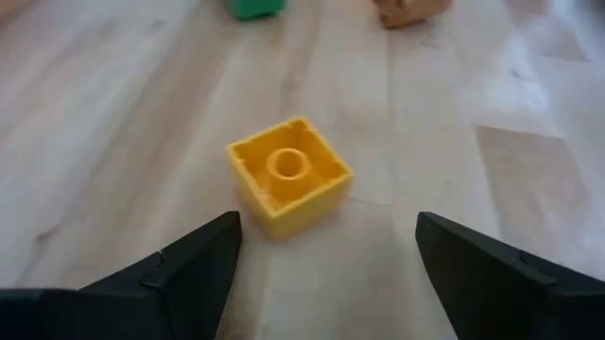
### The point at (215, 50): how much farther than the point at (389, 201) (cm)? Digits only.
4.6

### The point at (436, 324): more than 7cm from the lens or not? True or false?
True.

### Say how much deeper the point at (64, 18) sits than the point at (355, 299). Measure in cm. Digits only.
7.5

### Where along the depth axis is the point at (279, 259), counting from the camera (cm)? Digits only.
11.0

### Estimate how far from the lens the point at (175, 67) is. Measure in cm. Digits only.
16.3

